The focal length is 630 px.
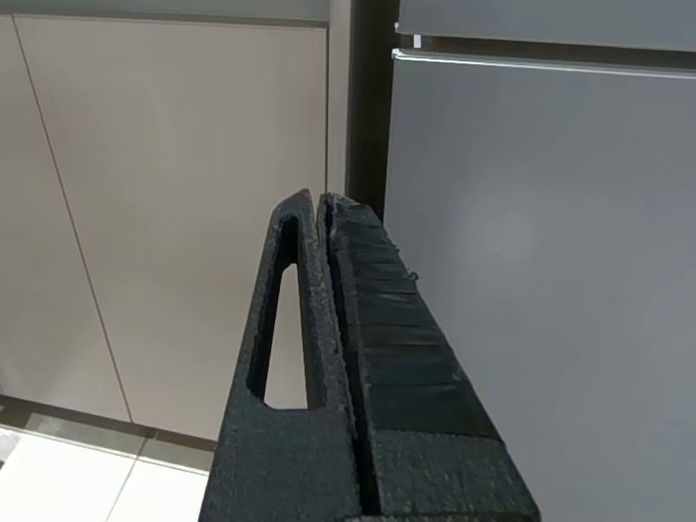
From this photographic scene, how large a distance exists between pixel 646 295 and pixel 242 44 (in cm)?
41.2

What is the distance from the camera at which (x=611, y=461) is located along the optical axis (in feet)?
2.381

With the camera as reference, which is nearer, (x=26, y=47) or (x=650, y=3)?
(x=650, y=3)

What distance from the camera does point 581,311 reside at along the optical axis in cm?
58.9

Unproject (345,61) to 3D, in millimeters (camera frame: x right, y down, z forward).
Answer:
(-4, -177, 555)

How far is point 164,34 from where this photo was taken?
21.91 inches

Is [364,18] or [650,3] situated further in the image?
[364,18]

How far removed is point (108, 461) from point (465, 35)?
3.066ft

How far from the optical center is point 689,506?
75.1cm

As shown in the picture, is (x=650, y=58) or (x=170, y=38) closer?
(x=650, y=58)

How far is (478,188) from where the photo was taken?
0.523 metres

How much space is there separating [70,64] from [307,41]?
247mm

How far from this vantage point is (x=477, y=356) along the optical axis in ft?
2.143

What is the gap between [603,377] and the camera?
0.640 m

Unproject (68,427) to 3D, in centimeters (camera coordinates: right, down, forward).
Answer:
(-50.4, 30.2, 108.6)

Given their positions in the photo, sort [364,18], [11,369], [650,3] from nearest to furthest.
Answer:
[650,3], [364,18], [11,369]

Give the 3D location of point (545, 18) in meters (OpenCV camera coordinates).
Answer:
(0.129, -0.161, 0.426)

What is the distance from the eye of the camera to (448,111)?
0.482 meters

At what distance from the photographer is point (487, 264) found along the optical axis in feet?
1.883

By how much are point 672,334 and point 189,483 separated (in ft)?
2.553

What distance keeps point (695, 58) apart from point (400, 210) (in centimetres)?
23.5

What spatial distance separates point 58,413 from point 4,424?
99mm

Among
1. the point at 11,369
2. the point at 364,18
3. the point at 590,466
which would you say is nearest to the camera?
the point at 364,18
